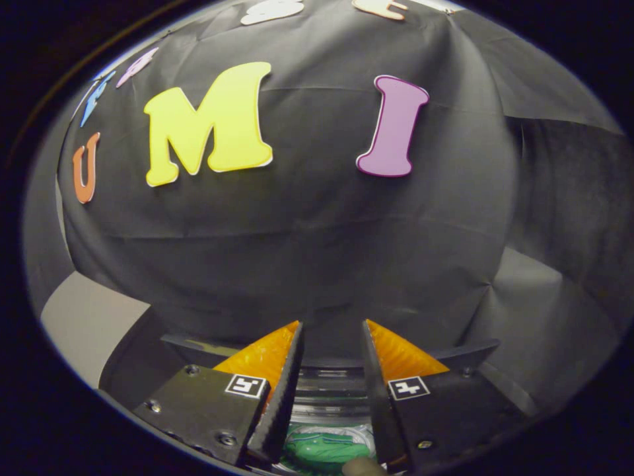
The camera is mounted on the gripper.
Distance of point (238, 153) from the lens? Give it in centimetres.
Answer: 40.9 centimetres
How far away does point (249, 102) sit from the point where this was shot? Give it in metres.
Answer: 0.350 metres
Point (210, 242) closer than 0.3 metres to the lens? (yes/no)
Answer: No
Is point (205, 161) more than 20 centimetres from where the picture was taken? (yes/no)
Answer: Yes
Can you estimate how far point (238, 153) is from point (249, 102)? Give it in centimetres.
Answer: 14.0 centimetres
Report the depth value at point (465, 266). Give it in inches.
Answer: 18.9 inches
